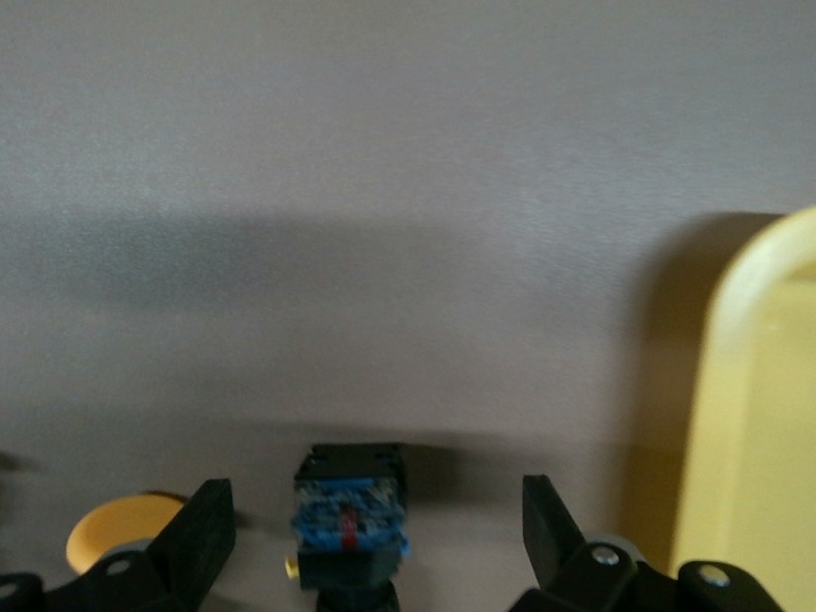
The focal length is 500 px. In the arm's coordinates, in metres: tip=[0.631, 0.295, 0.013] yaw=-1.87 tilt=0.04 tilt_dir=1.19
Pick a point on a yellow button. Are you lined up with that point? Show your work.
Yellow button: pixel (120, 527)
Where the gripper would land: (378, 487)
Gap right in the picture ~ -0.090 m
Gap up in the picture ~ -0.015 m
Picture right, in the arm's axes = (cos(yaw), sin(yaw)) = (cos(-1.87), sin(-1.87)) = (-0.295, -0.956)
Picture up, in the arm's axes = (-sin(yaw), cos(yaw)) = (0.956, -0.295)
Move = gap right * picture right + gap up * picture up = -0.090 * (-0.295, -0.956) + (-0.015) * (0.956, -0.295) = (0.012, 0.090) m
Target = tip + move = (0.631, 0.295) + (0.012, 0.090) = (0.643, 0.385) m
Length of the move = sqrt(0.012**2 + 0.090**2) = 0.091 m
Lined up (within 0.02 m)? 0.091 >= 0.02, so no
